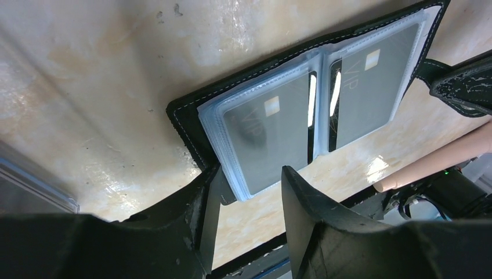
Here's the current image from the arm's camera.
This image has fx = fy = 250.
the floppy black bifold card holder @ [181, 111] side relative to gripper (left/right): left
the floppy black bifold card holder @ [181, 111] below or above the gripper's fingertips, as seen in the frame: above
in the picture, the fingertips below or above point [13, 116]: below
